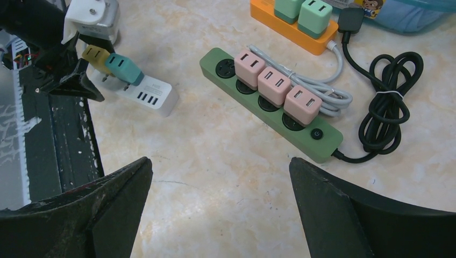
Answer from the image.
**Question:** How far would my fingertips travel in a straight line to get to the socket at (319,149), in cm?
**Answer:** 19.9

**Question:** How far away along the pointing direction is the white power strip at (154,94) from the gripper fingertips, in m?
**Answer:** 0.204

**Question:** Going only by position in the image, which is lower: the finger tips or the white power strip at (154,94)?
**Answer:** the finger tips

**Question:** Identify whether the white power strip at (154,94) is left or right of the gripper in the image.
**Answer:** left

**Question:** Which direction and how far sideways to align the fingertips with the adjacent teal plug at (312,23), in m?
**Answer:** right: 0.130

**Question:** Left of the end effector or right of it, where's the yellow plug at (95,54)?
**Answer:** left

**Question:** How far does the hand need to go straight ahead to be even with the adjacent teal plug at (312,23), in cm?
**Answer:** 26.0

